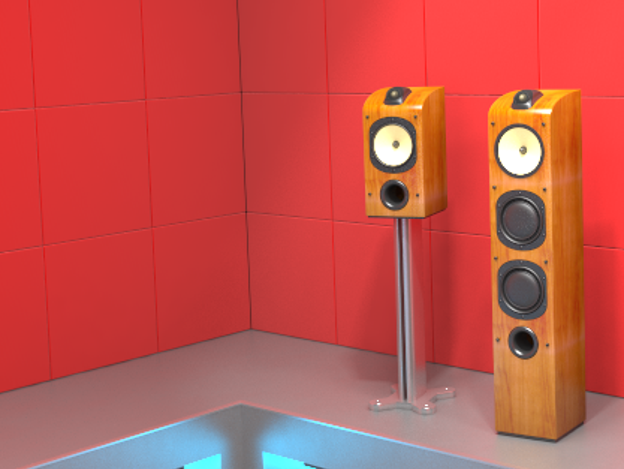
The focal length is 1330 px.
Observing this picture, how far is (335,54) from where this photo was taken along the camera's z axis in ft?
16.7

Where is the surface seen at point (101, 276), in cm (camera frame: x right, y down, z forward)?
(-80, 16, 508)

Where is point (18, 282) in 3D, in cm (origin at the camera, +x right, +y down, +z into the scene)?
(-105, 17, 483)

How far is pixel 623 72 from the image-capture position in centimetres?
422

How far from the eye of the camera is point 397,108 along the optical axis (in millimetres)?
4206

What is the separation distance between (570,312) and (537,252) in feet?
0.79

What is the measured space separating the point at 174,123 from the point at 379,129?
4.22 feet

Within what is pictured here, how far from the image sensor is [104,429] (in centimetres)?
432

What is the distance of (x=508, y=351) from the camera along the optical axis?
4.00 m

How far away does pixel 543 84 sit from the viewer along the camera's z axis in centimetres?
444

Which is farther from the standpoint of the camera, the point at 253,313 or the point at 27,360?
the point at 253,313

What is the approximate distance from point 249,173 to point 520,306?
187 cm

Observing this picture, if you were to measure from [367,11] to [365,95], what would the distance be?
317 mm

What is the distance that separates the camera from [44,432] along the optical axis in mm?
4317

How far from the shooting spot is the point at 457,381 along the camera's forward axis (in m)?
4.70

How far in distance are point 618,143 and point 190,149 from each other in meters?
1.83

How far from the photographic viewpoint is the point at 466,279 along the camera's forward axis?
189 inches

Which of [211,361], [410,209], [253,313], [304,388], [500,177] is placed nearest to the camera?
[500,177]

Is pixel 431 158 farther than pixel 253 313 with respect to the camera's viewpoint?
No

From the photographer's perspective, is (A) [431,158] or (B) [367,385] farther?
(B) [367,385]

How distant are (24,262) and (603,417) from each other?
2.11 meters

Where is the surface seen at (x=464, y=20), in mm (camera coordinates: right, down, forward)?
(540, -756, 4642)

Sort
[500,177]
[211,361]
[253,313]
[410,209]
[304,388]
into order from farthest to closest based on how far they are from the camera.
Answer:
[253,313]
[211,361]
[304,388]
[410,209]
[500,177]
